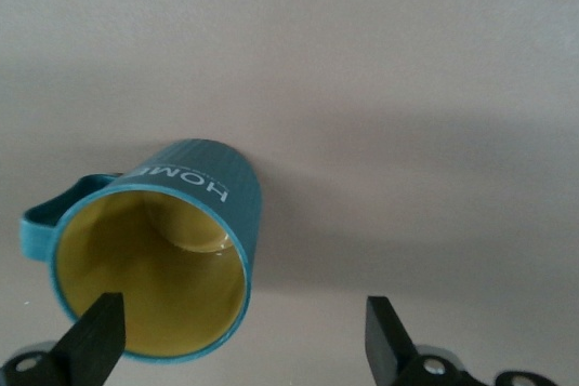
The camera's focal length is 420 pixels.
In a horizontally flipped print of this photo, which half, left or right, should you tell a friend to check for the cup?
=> right
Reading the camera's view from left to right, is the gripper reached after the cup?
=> yes
